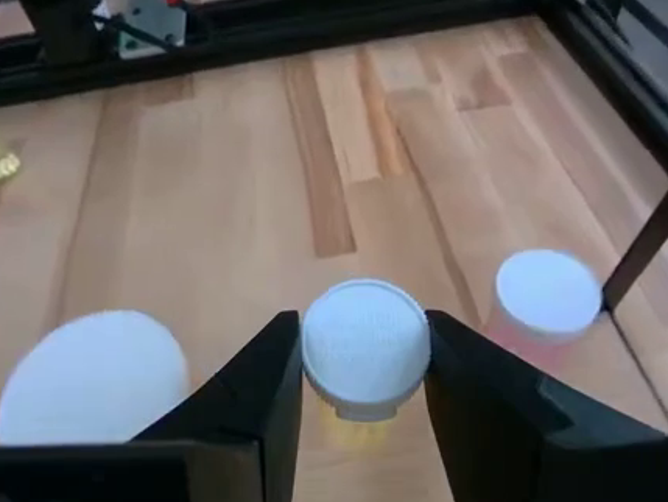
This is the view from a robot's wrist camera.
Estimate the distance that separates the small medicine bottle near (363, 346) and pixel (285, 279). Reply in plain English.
My estimate is 17.5 cm.

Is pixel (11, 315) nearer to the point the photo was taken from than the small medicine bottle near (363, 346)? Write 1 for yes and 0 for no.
0

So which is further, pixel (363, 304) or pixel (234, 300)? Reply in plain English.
The farther one is pixel (234, 300).

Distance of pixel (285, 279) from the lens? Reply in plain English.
Somewhere near 27.0 cm.

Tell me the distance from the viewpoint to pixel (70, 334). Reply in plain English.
Around 12.8 cm.

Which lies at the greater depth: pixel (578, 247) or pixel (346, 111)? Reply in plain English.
It's pixel (346, 111).

